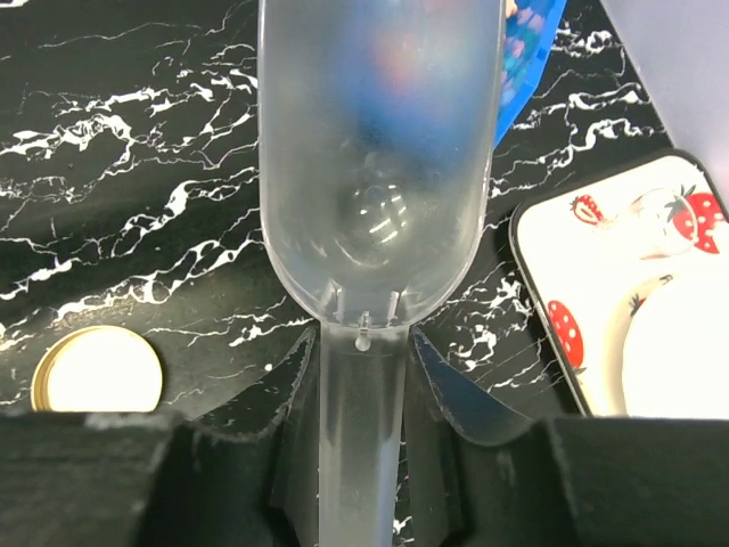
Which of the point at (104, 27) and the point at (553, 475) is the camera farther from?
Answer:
The point at (104, 27).
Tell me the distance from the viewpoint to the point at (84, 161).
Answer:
36.0 centimetres.
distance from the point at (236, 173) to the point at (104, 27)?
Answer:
17.3 centimetres.
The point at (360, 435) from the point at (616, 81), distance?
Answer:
55.0 centimetres.
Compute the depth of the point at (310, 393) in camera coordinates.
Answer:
9.8 centimetres.
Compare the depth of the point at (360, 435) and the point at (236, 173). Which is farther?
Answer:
The point at (236, 173).
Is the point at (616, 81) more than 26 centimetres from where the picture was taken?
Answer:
Yes.
